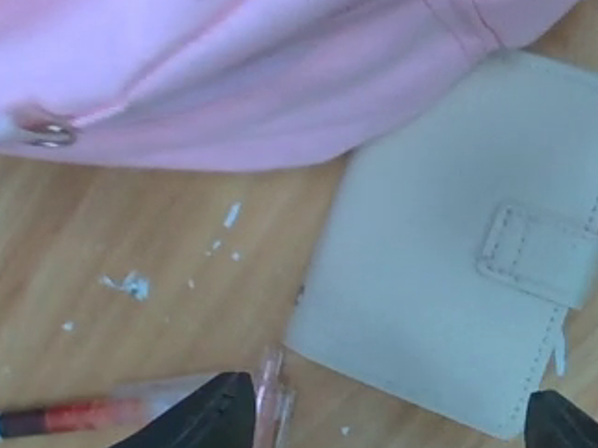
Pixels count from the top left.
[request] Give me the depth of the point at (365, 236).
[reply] 234 mm
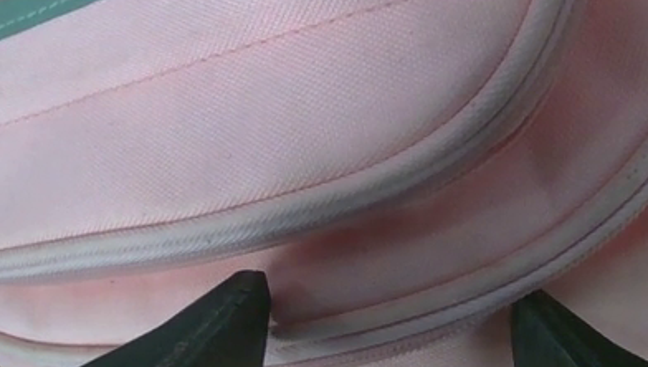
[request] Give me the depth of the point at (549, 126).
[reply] 127 mm
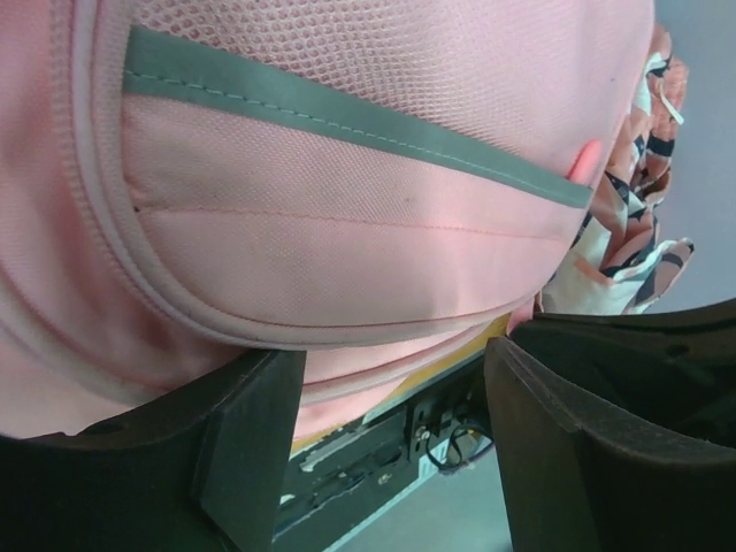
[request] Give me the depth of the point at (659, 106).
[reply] 532 mm
